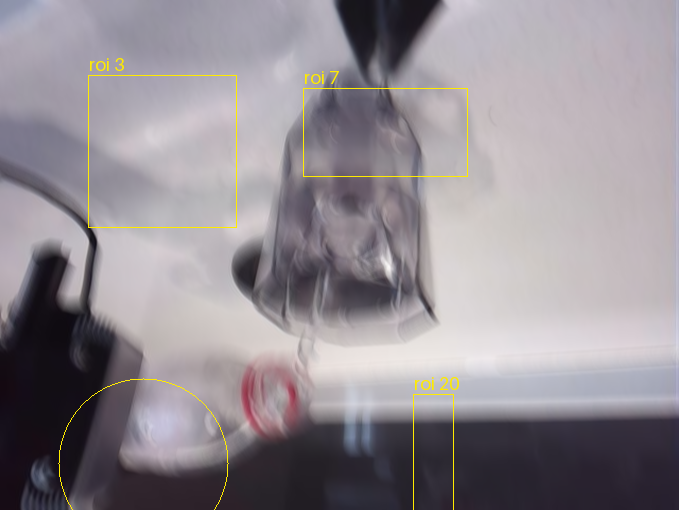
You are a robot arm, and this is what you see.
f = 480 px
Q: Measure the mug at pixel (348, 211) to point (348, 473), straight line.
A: 590 mm
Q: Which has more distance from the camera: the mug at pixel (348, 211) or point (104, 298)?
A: point (104, 298)
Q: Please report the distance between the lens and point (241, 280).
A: 446 mm
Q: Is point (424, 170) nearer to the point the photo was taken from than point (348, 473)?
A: yes
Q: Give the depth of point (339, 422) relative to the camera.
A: 719 mm
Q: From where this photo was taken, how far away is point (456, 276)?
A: 411 mm
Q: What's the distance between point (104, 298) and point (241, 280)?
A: 172 mm
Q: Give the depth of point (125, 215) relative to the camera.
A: 360 mm
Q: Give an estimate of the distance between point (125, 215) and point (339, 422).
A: 484 mm
